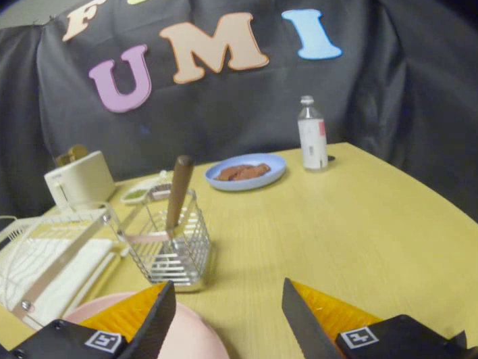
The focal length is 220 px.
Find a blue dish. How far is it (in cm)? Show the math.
Location: (273, 161)
Opposite edges: (206, 179), (286, 165)
Span in the image = √((286 - 206)² + (179 - 165)²) = 81 px
True span ≈ 19.4 cm
Depth = focal length × true span / span in the image = 220 × 19.4 / 81 = 52.7 cm
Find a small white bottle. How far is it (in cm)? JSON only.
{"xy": [310, 120], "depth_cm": 41.4}
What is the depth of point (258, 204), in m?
0.390
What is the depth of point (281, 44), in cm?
58.0
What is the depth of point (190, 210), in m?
0.216
